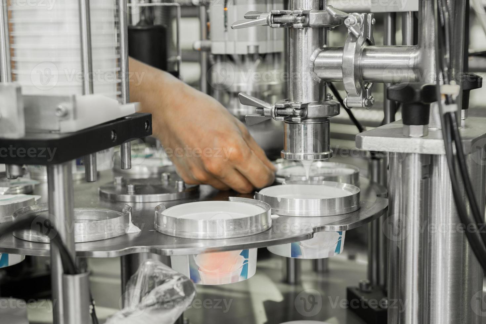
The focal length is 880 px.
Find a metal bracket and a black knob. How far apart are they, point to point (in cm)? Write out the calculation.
Metal bracket: pixel (293, 18), depth ≈ 92.3 cm
Black knob: pixel (413, 101), depth ≈ 84.1 cm
Offset in the image plane ≈ 14.3 cm
Depth offset = 92.3 − 84.1 = 8.2 cm
Total distance = √(offset in the image plane² + depth offset²) = √(14.3² + 8.2²) = 16.5 cm
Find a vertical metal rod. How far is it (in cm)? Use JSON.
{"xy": [378, 230], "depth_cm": 127.8}
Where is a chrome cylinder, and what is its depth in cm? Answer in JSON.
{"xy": [307, 140], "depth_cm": 95.5}
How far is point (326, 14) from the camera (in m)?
0.923
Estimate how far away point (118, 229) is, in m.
0.899
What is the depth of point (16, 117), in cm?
73.2
